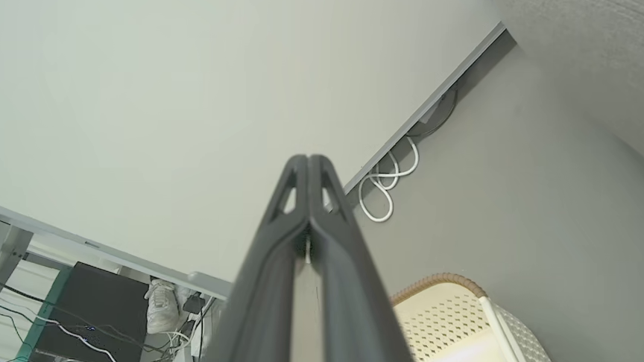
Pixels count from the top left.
Measured from the camera, the surface at (625, 261) is 436 mm away.
As for the basket at (478, 358) and the surface at (540, 115), the farther away is the surface at (540, 115).
The surface at (223, 226) is at a depth of 868 mm.
The z-distance from the camera to the surface at (113, 49) is 583 mm.
From the lens, the surface at (168, 18) is about 564 mm away.
From the look of it, the surface at (497, 309) is 391 mm from the camera.
The distance of the surface at (223, 226) from the basket at (478, 358) is about 582 mm.
